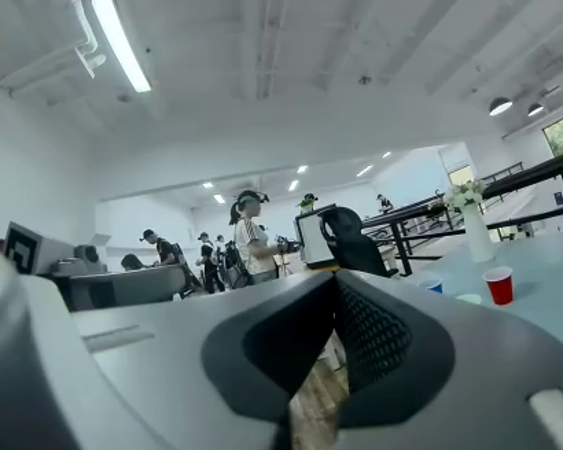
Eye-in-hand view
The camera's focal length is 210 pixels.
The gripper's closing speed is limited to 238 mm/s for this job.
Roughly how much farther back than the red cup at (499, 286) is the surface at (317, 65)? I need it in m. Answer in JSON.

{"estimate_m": 2.39}

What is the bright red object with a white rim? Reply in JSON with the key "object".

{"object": "cup"}

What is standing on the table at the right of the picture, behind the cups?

A white vase of flowers

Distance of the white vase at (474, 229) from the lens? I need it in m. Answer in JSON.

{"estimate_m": 0.59}

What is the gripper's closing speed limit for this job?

The closing speed limit is 238 mm/s.

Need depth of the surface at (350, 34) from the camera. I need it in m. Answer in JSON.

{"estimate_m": 2.00}

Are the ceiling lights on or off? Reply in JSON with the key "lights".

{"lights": "on"}

